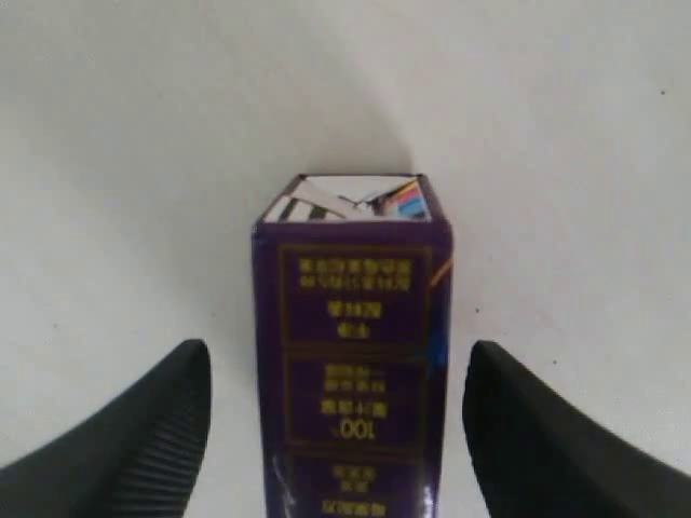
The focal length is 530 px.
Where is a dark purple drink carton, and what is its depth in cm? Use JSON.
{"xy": [355, 357], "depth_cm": 9.1}
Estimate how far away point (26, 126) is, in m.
0.135
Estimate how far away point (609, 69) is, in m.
0.126
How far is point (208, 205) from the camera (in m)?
0.139
